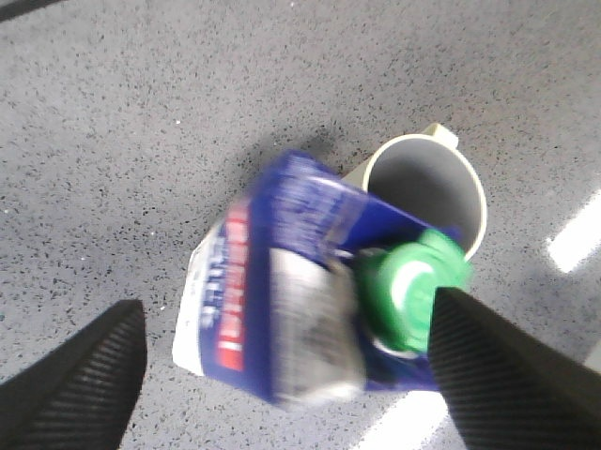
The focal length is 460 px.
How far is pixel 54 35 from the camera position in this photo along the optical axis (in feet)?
1.095

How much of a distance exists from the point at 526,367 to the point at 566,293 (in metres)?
0.390

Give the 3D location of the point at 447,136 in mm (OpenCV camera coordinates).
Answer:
(96, -45, 303)

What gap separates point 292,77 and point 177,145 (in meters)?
0.114

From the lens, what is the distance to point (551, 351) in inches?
3.15

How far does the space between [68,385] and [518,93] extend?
471mm

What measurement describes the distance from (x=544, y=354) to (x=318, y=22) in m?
0.376

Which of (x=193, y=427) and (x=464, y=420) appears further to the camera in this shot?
(x=193, y=427)

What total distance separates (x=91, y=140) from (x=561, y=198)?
403 millimetres

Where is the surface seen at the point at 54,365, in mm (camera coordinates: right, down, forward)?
(-41, 27, 77)

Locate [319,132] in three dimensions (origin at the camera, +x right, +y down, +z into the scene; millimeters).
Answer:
(16, -59, 378)

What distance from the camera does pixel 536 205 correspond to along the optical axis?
42.0 centimetres

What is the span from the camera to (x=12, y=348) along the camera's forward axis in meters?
0.279

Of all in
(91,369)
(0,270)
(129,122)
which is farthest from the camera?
(129,122)

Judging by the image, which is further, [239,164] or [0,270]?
[239,164]

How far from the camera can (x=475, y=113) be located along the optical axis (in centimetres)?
42.8

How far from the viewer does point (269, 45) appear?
385mm

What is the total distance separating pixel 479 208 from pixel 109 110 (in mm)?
263

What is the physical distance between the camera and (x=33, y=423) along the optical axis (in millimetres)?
64

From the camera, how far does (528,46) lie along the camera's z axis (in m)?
0.469

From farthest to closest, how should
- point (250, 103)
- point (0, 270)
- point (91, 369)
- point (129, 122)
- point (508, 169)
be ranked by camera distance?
1. point (508, 169)
2. point (250, 103)
3. point (129, 122)
4. point (0, 270)
5. point (91, 369)

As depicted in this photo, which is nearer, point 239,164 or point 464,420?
point 464,420

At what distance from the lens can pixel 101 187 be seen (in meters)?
0.318
